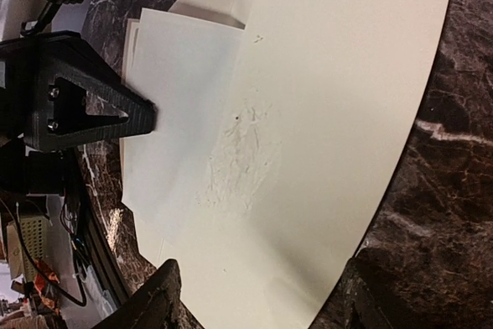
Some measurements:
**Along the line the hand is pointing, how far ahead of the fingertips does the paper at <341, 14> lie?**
0.052 m

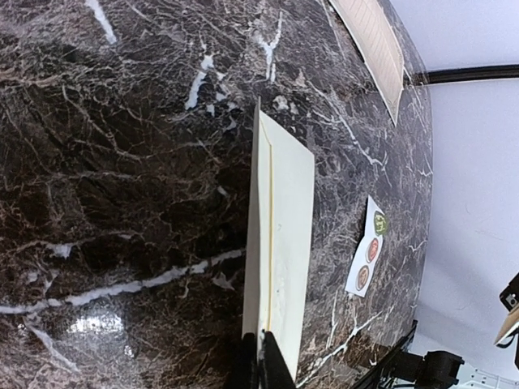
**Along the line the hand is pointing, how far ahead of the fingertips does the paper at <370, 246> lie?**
0.196 m

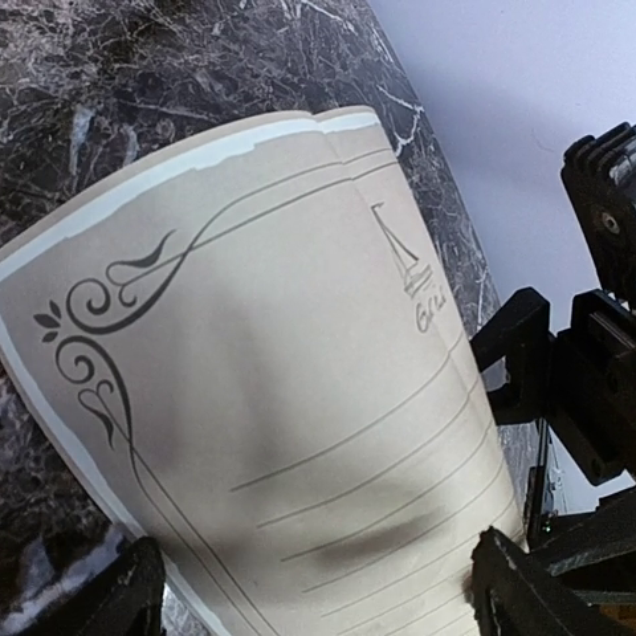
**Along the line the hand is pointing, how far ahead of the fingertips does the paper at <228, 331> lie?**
0.010 m

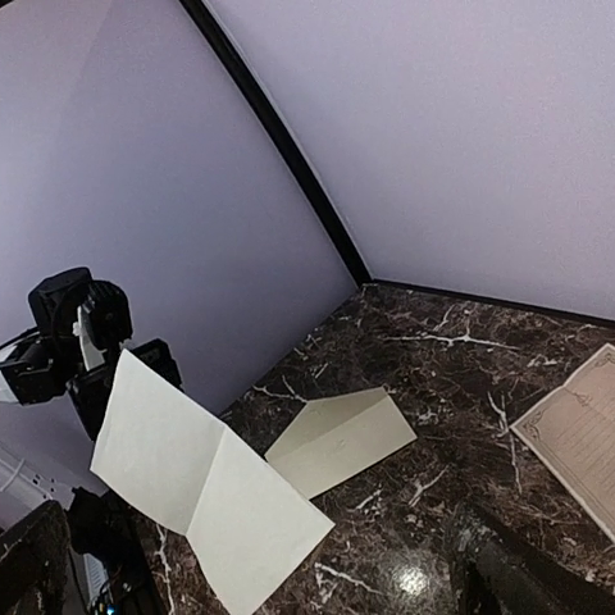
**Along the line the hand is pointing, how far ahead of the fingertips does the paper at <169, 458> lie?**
0.157 m

